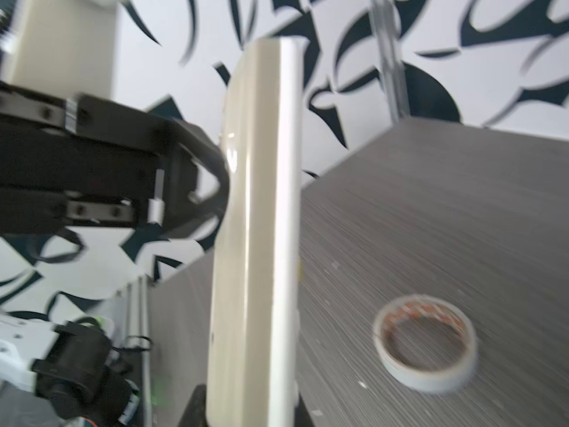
How far is the spot at x=105, y=22 located from the spot at x=83, y=371 (inches)?
13.9 in.
The spot at x=355, y=269 or the spot at x=210, y=386, farther from camera?
The spot at x=355, y=269.
From this vantage point, how far off is the spot at x=83, y=371 (inches)?
12.4 in.
What depth would a depth sensor at the camera report for the spot at x=419, y=389 (inches)?
11.9 in.
Let me know the depth of the spot at x=262, y=149. In inches, please.
2.8 in.
